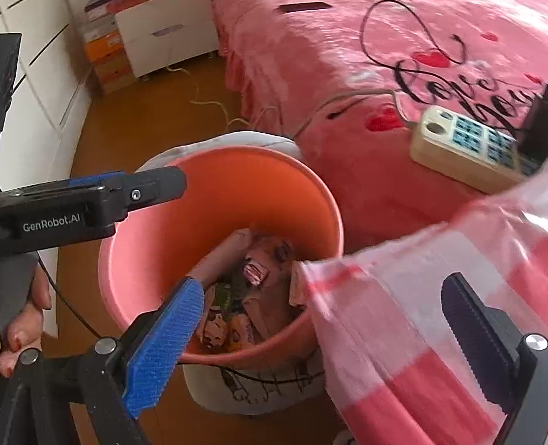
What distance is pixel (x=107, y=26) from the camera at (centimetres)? It's about 123.5cm away.
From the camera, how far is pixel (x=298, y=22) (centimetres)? Depth: 60.8cm.
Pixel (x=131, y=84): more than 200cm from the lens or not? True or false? false
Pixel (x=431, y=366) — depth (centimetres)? It's about 11.9cm away.
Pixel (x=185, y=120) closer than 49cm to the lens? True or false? false
